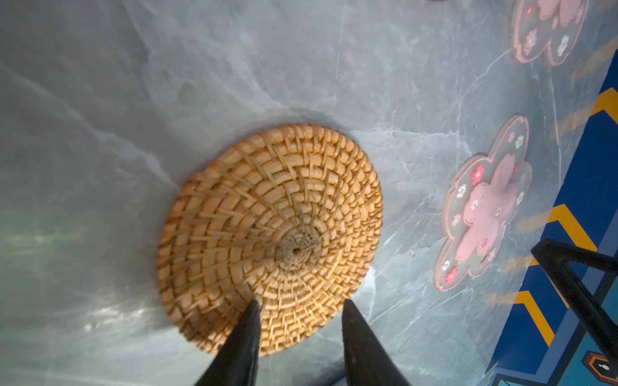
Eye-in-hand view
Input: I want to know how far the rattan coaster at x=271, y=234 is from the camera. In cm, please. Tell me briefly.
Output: From the viewpoint of this photo, the rattan coaster at x=271, y=234 is 9.1 cm away.
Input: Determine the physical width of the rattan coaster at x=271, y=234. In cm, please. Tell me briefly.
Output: The true width of the rattan coaster at x=271, y=234 is 10.5 cm.
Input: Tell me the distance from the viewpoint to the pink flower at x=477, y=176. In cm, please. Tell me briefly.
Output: The estimated depth of the pink flower at x=477, y=176 from the camera is 17.5 cm.
